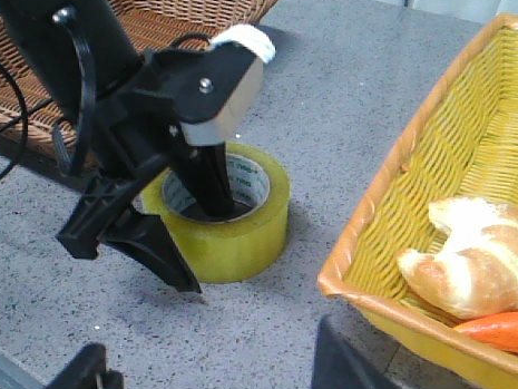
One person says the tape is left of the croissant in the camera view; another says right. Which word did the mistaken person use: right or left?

right

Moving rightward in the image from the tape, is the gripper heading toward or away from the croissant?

toward

